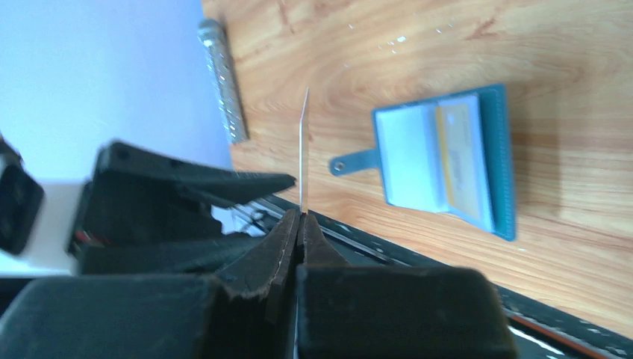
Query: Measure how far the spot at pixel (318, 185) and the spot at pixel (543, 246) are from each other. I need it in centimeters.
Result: 29 cm
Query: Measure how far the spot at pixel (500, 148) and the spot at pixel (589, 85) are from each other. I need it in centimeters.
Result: 6 cm
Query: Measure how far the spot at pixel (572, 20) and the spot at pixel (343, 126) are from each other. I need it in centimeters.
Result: 23 cm
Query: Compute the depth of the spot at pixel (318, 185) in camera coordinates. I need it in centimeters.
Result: 46 cm
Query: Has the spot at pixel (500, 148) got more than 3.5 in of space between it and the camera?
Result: yep
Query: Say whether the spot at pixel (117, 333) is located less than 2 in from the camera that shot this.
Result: yep
